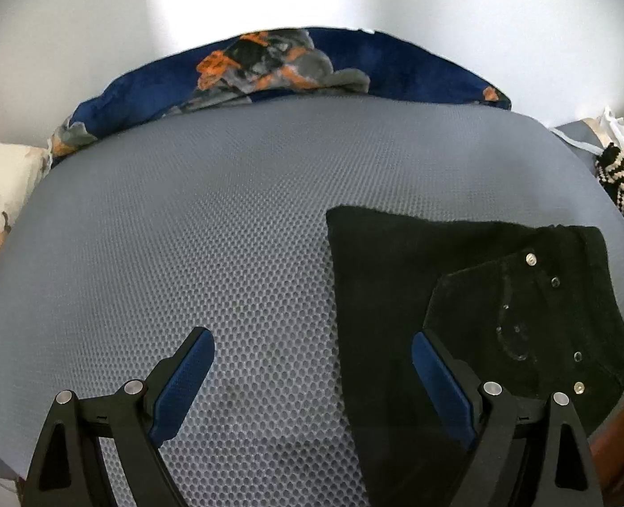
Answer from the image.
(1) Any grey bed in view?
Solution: yes
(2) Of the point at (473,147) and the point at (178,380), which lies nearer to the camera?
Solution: the point at (178,380)
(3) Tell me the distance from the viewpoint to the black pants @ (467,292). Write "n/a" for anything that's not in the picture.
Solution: approx. 16cm
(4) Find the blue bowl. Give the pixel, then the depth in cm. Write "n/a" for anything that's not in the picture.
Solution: n/a
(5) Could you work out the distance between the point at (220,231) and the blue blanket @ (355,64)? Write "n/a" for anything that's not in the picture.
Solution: approx. 35cm
